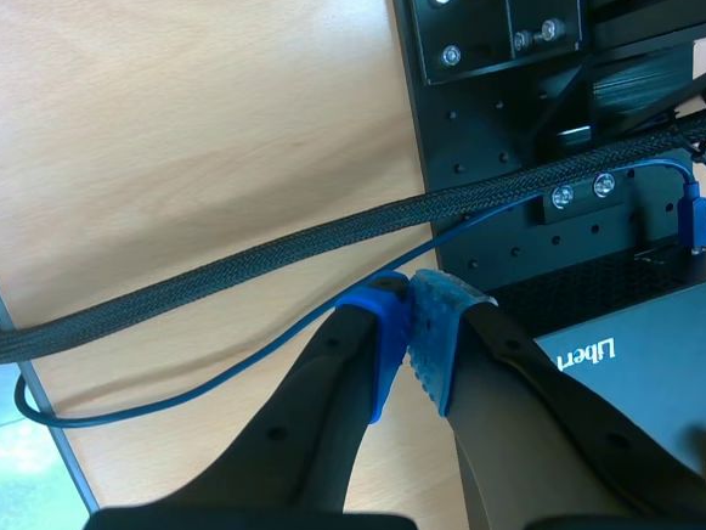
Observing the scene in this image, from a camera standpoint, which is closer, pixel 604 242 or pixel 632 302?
pixel 632 302

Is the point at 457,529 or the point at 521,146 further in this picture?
the point at 457,529

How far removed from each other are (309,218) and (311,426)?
21.3 centimetres

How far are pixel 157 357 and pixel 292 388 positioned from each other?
8.73 inches

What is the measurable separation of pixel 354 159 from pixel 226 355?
13.7 centimetres

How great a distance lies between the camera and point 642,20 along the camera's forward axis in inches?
7.39

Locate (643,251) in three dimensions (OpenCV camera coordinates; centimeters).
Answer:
(19.5, -0.9, 31.3)

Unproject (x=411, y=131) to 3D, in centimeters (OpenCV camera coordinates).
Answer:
(3.4, -7.8, 28.0)

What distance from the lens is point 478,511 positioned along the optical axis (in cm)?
33.7

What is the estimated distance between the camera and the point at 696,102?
199 millimetres

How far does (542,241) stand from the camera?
307 mm

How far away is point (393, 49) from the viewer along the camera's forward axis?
0.878 feet

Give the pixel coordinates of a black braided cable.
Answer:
(216, 285)

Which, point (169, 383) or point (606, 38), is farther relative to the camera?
point (169, 383)

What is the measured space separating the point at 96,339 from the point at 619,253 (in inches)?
12.98

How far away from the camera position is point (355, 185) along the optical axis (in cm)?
27.9

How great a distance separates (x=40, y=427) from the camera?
28.1 cm

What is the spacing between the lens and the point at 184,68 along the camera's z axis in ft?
0.807
